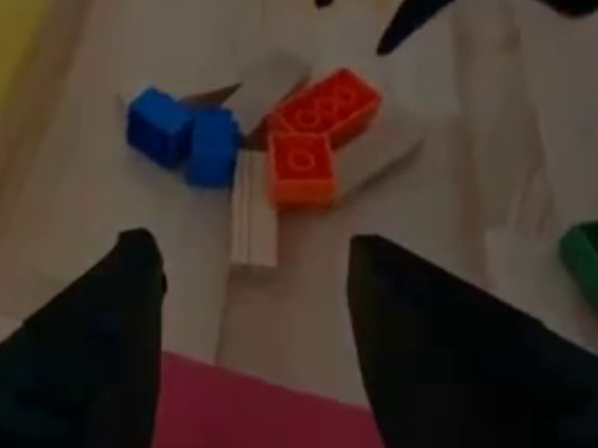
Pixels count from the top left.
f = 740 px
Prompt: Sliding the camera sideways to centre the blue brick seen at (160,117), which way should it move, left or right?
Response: Left.

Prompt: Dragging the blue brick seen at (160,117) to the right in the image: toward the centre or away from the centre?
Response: Toward the centre.

